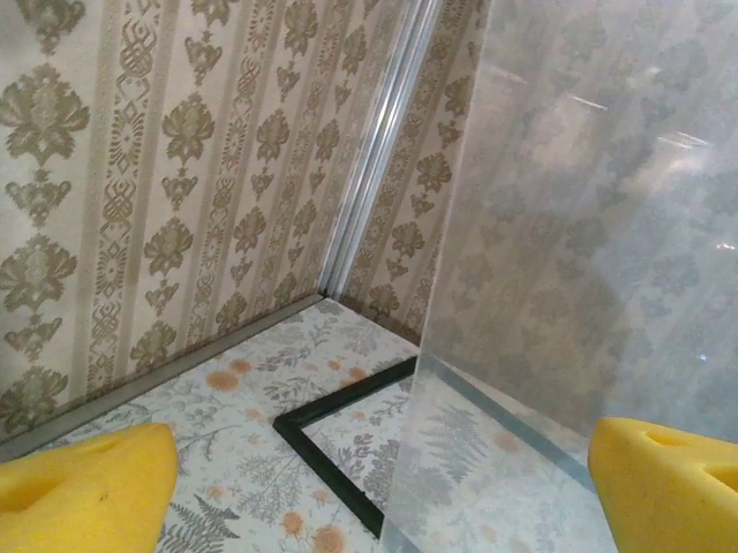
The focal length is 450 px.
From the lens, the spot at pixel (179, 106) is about 432 mm away.
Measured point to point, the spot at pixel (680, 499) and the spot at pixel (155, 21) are 456 mm apart.
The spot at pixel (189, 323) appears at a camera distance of 599 mm.
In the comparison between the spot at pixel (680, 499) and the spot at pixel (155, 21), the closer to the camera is the spot at pixel (680, 499).
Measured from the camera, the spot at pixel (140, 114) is 400 mm away.
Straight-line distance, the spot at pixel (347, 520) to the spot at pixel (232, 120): 446 mm.
